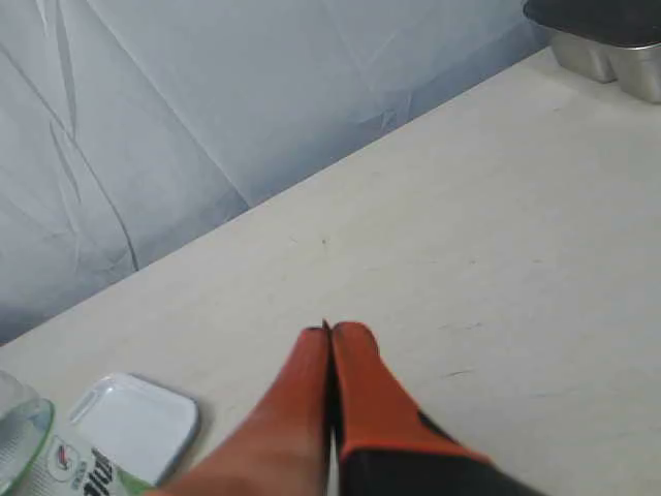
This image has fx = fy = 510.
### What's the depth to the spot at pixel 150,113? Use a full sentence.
The spot at pixel 150,113 has a depth from the camera of 70.6 cm.

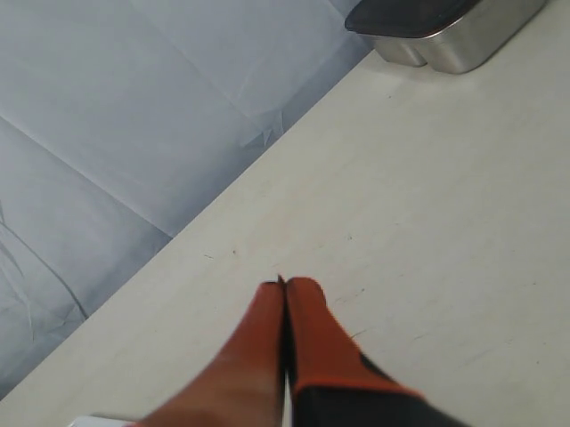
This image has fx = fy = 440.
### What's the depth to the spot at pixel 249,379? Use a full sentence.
The spot at pixel 249,379 has a depth from the camera of 7.2 cm.

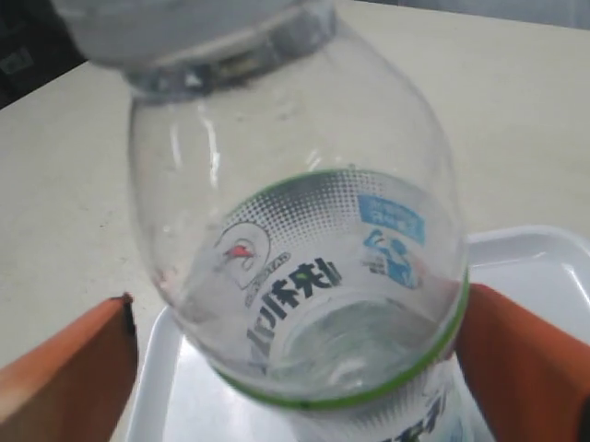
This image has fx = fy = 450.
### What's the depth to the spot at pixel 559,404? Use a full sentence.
The spot at pixel 559,404 has a depth from the camera of 7.9 cm.

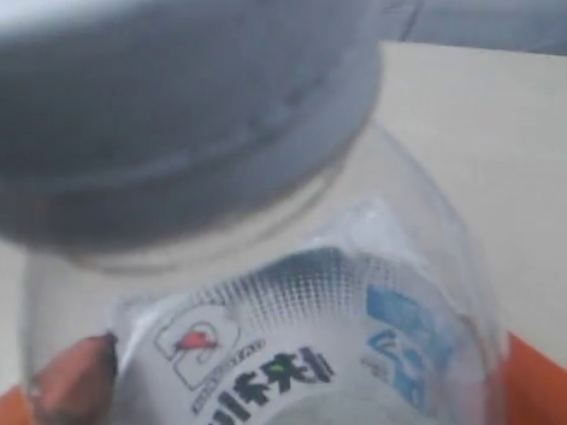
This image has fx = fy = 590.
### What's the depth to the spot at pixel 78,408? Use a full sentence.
The spot at pixel 78,408 has a depth from the camera of 9.8 cm.

